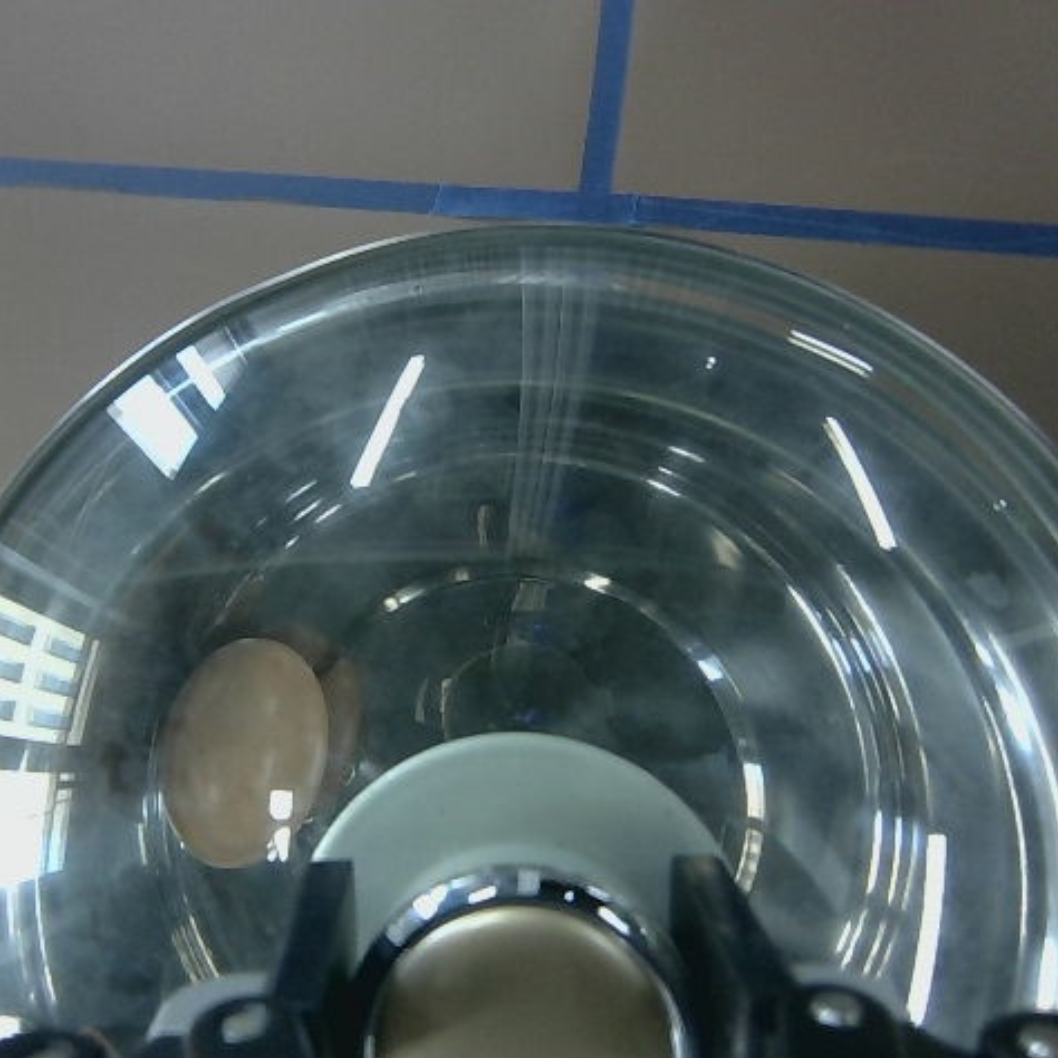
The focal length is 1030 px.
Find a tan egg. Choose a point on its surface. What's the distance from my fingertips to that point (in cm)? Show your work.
Where the fingertips would meet: at (509, 916), depth ≈ 16.0 cm
Tan egg: at (244, 735), depth ≈ 25.5 cm
Forward = object depth - fingertip depth = 25.5 - 16.0 = 9.5 cm
Right of the fingertips ≈ -5.9 cm
Down from the fingertips ≈ -0.9 cm
Total distance = √(forward² + right² + down²) = √(9.5² + (-5.9)² + (-0.9)²) = 11.2 cm
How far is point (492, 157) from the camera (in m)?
0.331
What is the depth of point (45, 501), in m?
0.198
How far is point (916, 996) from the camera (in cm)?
22.2
